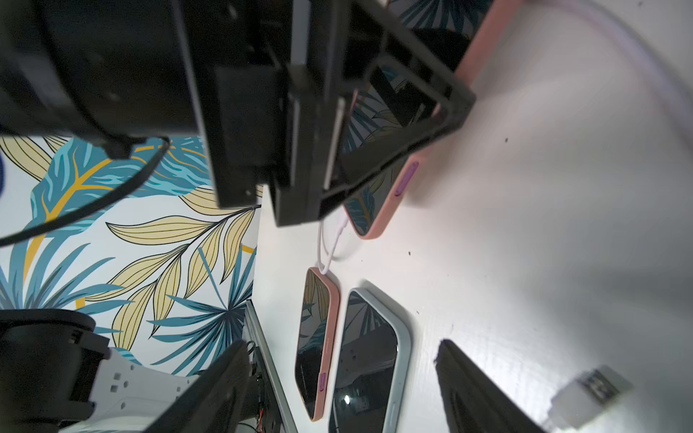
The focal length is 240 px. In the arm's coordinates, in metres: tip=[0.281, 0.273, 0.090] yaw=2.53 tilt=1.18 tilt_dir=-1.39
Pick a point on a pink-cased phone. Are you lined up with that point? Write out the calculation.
Pink-cased phone: pixel (489, 35)
Spot straight below the gripper: (470, 331)
Error right in the picture ≈ 0.056 m
Error up in the picture ≈ 0.104 m
Picture right, in the arm's axes = (cos(yaw), sin(yaw)) = (cos(2.53), sin(2.53)) = (-0.819, 0.574)
Picture up, in the arm's axes = (-sin(yaw), cos(yaw)) = (-0.574, -0.819)
Move = error right × picture right + error up × picture up = 0.056 × (-0.819, 0.574) + 0.104 × (-0.574, -0.819) = (-0.106, -0.053) m
Goal = tip + move = (0.281, 0.273) + (-0.106, -0.053) = (0.175, 0.220) m
Length of the move = √((-0.106)² + (-0.053)²) = 0.119 m
Lined up (within 0.02 m)? 0.119 ≥ 0.02, so no
